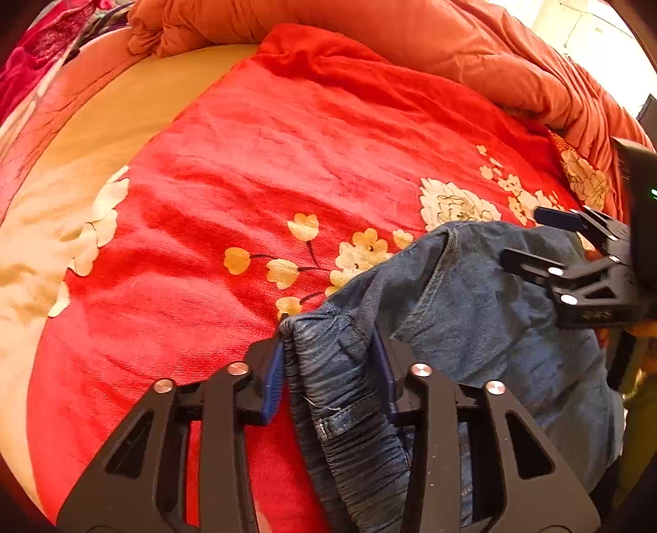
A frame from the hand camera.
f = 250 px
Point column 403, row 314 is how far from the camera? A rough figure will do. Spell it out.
One hundred twenty-eight millimetres.

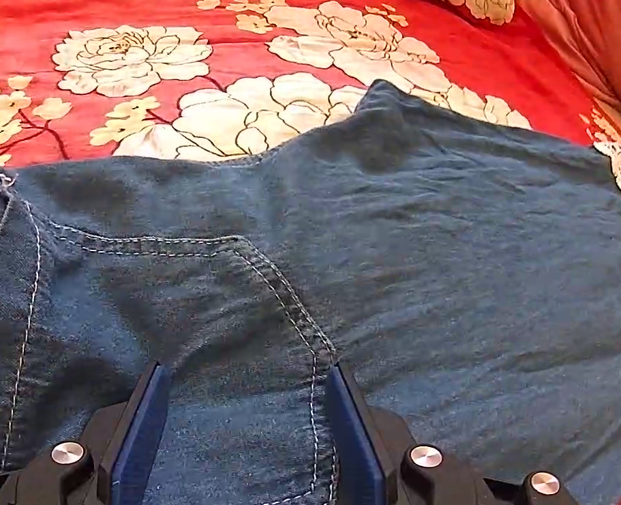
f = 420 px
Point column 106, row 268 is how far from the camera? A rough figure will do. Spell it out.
One hundred fifteen millimetres.

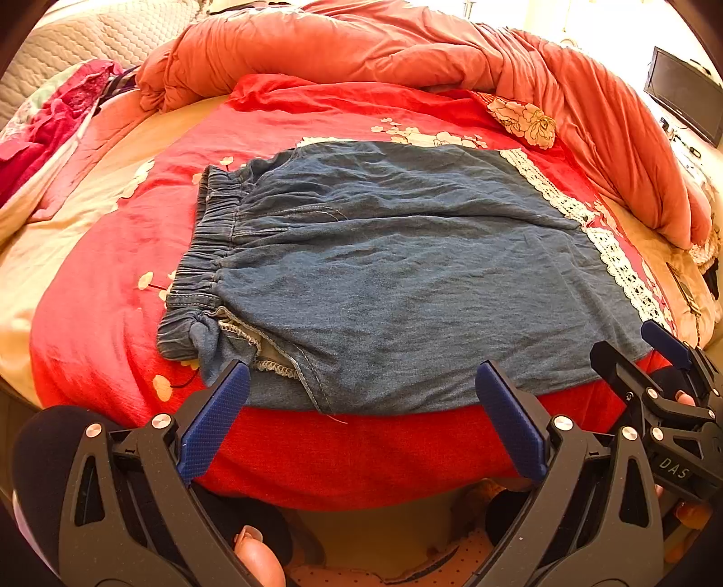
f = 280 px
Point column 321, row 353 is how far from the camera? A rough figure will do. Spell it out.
One hundred forty millimetres.

